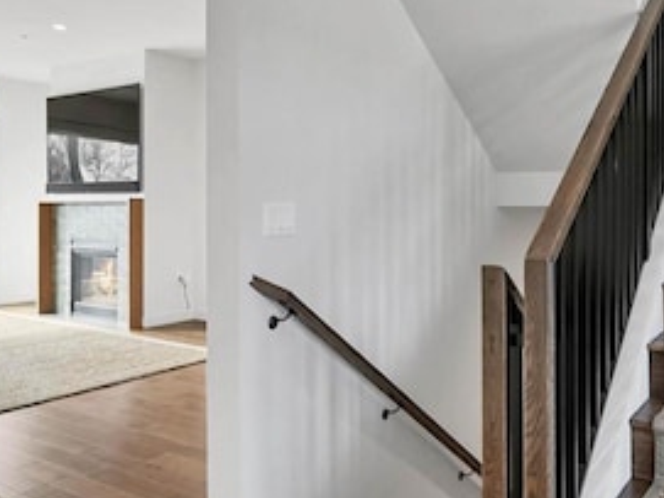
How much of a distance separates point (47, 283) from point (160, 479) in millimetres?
4820

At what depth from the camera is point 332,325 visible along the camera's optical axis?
107 inches

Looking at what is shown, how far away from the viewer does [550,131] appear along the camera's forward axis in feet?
11.0

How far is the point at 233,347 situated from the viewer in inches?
90.8

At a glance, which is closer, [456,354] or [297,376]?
[297,376]

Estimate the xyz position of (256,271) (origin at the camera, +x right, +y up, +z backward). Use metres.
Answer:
(-0.24, -0.07, -2.34)

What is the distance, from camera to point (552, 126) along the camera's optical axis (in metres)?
3.32

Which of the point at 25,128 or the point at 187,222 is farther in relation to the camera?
the point at 25,128

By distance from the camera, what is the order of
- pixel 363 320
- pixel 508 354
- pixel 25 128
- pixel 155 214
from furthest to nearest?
1. pixel 25 128
2. pixel 155 214
3. pixel 363 320
4. pixel 508 354

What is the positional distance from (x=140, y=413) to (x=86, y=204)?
365 cm

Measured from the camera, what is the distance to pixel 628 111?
2.06m

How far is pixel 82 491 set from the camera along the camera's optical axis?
2.92 metres

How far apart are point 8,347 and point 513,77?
4.52 metres

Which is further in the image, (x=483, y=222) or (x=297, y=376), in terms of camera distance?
(x=483, y=222)

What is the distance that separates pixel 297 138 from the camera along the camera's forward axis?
247 centimetres

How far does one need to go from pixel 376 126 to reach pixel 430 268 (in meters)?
0.82

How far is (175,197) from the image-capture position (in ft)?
21.9

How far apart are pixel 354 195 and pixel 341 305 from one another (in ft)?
1.45

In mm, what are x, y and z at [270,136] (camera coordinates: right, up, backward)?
(-196, 382, -2356)

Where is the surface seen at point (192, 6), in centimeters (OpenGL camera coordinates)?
(-98, 175, -504)

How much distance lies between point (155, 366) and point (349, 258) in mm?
2743

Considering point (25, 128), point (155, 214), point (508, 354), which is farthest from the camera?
point (25, 128)

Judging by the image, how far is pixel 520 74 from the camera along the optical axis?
3.11 metres
